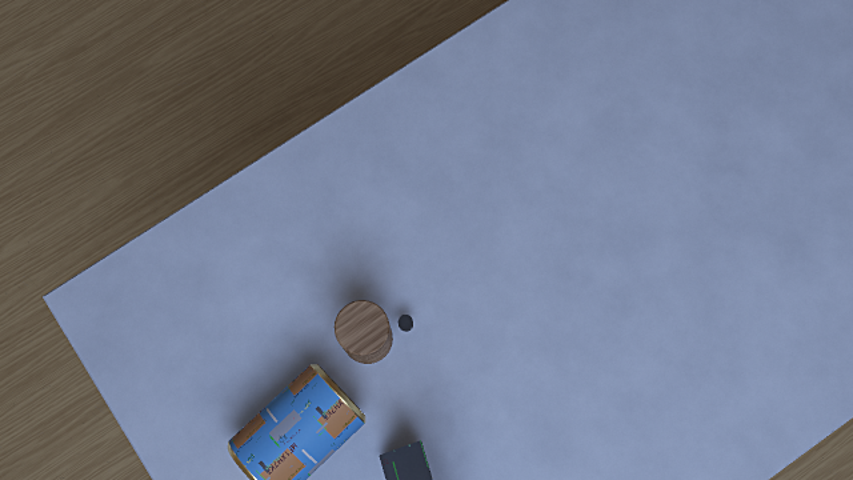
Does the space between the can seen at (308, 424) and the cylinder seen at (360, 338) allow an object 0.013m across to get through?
Yes
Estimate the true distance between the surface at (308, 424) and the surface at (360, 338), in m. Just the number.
0.089
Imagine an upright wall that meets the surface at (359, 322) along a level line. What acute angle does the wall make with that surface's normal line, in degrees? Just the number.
0
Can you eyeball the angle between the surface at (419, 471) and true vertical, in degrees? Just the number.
20
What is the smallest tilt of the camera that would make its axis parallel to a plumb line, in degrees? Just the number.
12
